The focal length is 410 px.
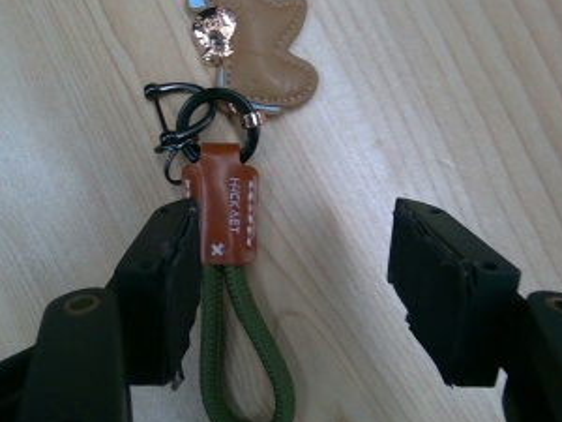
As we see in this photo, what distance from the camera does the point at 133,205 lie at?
14.1 centimetres

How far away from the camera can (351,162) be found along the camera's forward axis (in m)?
0.14

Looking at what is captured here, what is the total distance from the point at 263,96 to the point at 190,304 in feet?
0.26

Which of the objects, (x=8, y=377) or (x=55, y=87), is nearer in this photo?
(x=8, y=377)

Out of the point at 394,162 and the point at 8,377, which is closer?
the point at 8,377

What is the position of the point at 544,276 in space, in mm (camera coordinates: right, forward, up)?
(92, 147, -23)

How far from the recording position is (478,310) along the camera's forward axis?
0.07 metres

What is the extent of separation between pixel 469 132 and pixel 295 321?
9.0cm

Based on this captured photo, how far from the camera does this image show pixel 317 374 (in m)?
0.14

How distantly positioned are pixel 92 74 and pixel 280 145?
7.1 cm

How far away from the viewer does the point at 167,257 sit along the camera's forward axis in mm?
76

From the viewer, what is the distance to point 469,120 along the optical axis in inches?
5.73

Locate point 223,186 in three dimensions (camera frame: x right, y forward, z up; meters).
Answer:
(-0.018, 0.130, 0.008)

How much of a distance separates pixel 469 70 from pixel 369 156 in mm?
47

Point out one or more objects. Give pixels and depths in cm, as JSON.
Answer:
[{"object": "keychain", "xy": [227, 214], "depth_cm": 13.0}, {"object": "table", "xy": [473, 104], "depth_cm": 14.6}]

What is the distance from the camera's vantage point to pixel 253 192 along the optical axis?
0.440 ft

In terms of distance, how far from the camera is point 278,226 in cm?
14.3
